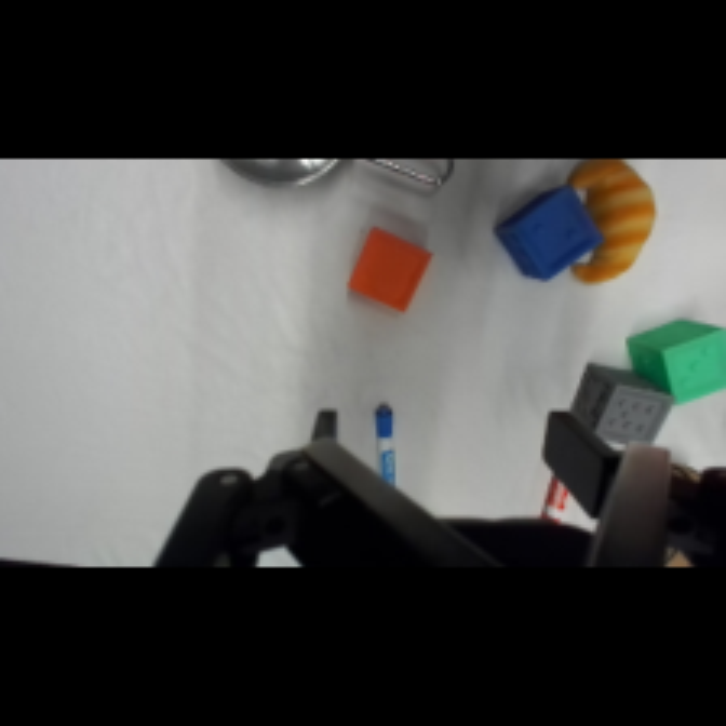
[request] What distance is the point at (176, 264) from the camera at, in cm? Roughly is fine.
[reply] Roughly 38cm.
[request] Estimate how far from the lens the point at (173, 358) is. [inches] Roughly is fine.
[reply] Somewhere near 16in.
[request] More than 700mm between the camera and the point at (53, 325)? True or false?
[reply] false
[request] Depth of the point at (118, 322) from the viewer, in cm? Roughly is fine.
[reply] I'd estimate 40cm.
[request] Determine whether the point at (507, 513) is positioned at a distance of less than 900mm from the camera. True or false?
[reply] true
